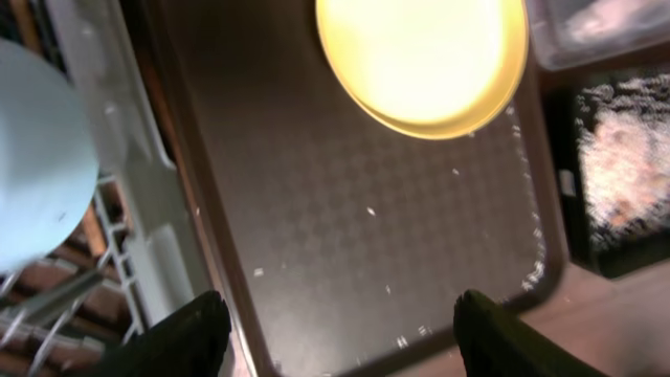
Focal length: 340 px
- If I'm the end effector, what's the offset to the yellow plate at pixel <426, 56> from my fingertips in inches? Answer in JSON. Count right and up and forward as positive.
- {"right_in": 3.0, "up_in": 1.9, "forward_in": 9.3}
